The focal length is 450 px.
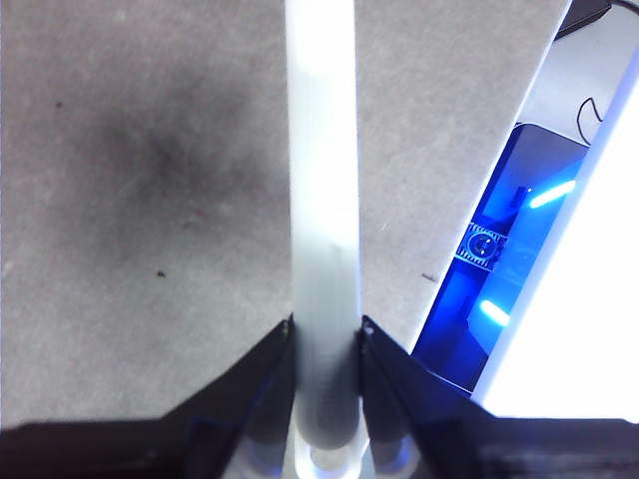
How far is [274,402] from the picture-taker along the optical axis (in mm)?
100

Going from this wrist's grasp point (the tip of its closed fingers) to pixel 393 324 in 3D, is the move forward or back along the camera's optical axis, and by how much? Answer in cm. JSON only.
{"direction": "forward", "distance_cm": 13.0}

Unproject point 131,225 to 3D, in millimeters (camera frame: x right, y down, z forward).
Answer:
(-117, -9, 271)

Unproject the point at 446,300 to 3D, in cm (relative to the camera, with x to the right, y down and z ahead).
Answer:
(22.1, 11.2, 83.7)

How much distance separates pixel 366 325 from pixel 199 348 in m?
0.174

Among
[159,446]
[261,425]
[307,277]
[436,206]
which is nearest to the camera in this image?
[159,446]

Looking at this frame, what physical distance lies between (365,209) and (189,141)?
11.2 cm

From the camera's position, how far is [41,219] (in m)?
0.275

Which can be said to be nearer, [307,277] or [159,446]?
[159,446]

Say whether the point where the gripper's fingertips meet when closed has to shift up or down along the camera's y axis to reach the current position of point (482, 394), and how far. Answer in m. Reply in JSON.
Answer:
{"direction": "down", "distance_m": 0.064}

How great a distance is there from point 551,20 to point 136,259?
277mm

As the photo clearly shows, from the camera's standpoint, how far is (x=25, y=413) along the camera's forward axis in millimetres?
274

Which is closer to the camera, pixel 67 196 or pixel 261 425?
pixel 261 425

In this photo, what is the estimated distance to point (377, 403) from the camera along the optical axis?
10.2 cm

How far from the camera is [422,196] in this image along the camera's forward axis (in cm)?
26.2

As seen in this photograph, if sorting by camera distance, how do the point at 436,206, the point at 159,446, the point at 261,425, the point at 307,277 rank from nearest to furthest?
the point at 159,446 < the point at 261,425 < the point at 307,277 < the point at 436,206

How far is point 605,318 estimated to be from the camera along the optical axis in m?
0.258

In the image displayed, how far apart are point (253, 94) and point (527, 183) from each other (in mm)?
711

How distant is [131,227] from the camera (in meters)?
0.271

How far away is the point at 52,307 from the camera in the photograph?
0.274 m

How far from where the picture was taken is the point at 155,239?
0.270m

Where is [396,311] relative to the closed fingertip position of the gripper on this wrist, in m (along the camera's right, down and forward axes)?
(0.040, 0.015, 0.130)

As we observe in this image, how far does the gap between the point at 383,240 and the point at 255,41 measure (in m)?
0.139

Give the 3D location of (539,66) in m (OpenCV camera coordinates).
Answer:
(0.120, -0.099, 0.258)

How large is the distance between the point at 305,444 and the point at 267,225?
0.164 metres

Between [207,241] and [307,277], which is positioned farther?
[207,241]

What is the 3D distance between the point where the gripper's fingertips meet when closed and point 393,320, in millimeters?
137
